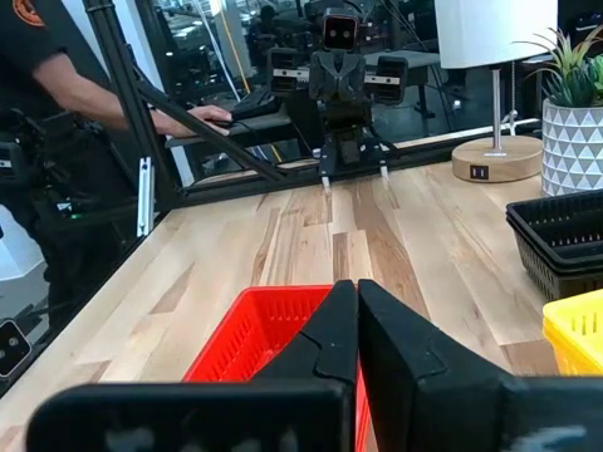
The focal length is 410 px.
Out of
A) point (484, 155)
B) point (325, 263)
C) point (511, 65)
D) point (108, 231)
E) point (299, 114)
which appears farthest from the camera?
point (299, 114)

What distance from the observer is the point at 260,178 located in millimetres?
803

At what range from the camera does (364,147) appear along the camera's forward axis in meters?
0.76

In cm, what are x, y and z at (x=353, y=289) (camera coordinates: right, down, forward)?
(1.2, 1.5, 9.5)

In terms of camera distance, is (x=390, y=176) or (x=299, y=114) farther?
(x=299, y=114)

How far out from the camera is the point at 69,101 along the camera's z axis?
86.1 centimetres

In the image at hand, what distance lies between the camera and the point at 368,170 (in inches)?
29.44

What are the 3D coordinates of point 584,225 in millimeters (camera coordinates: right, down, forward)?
(281, -1, 386)

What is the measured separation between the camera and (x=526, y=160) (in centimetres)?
58.7

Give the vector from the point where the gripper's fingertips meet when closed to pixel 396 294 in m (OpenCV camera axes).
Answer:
(0.081, 0.051, 0.299)

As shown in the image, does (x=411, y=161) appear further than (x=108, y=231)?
No

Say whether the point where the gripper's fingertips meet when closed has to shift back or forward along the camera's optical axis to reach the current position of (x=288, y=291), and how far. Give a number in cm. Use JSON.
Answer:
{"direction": "forward", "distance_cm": 21.4}

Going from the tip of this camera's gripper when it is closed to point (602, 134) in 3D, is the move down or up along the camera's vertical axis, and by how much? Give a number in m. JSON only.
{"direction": "up", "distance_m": 0.116}

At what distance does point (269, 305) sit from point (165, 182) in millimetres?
532

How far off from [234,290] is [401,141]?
614mm

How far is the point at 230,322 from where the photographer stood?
301mm

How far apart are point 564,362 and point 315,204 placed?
1.559ft

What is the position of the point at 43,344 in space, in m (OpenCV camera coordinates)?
(-0.280, 0.129, 0.449)

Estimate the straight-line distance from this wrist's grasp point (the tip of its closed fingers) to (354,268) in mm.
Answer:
365

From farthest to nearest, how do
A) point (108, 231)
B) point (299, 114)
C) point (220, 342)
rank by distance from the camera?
1. point (299, 114)
2. point (108, 231)
3. point (220, 342)

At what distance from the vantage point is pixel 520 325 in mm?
330

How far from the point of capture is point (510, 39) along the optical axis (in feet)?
1.65

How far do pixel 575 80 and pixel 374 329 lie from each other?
488 millimetres

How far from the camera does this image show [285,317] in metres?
0.33

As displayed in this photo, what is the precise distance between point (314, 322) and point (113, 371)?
38.0cm

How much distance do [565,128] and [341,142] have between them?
1.241 feet

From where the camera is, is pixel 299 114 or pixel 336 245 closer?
pixel 336 245
